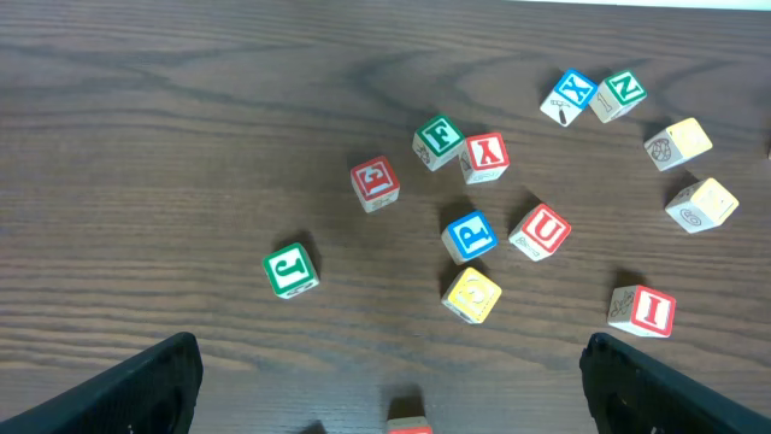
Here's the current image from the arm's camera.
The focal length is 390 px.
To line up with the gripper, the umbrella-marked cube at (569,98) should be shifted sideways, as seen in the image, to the left.
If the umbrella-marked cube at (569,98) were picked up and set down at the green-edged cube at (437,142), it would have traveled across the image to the left.
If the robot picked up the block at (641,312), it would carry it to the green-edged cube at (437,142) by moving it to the left in the frame.
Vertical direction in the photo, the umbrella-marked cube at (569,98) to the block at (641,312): down.
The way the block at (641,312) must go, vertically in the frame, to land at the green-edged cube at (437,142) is up.
